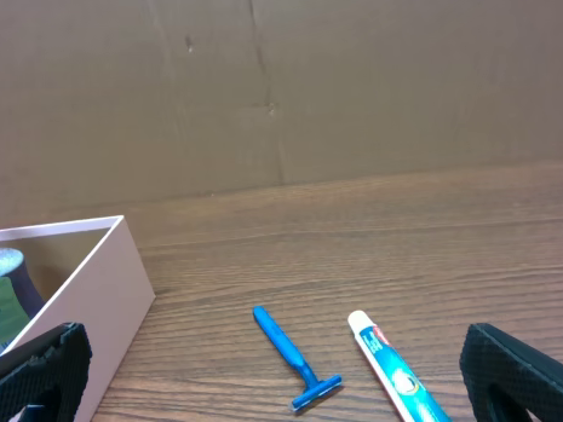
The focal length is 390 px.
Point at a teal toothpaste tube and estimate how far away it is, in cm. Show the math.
Pixel: (414, 403)
Opposite edges: (381, 381), (405, 363)
Size in pixels = √((405 - 381)² + (381 - 363)²) = 30 px
True size ≈ 2.1 cm
Depth = focal length × true size / size in pixels = 390 × 2.1 / 30 = 27.3 cm
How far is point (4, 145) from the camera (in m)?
0.676
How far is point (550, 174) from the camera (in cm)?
52.7
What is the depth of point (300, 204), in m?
0.573
